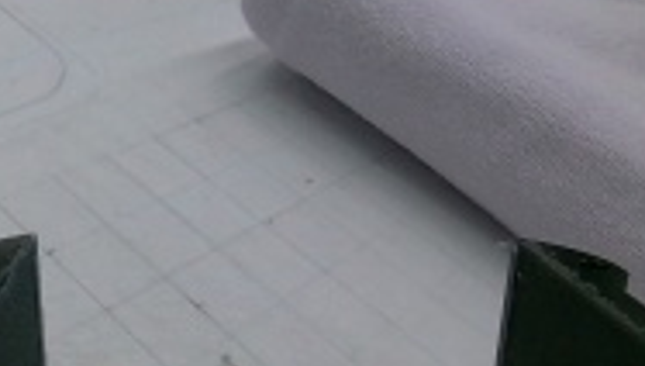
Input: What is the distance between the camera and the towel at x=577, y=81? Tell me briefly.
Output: That's 245 millimeters.
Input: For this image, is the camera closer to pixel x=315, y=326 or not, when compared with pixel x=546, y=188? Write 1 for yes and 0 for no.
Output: 1
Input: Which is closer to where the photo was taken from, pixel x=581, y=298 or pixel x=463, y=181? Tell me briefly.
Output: That's pixel x=581, y=298.
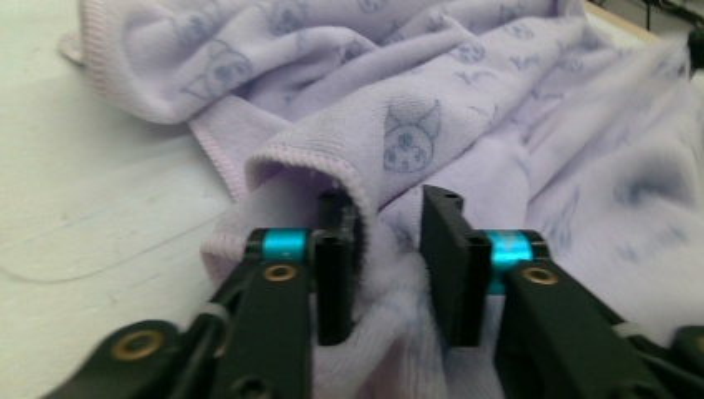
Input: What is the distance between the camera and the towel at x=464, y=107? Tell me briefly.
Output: That's 143 millimeters.
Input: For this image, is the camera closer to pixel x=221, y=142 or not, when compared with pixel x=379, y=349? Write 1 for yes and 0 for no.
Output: 0
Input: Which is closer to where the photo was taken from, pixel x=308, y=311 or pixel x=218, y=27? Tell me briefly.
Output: That's pixel x=308, y=311.
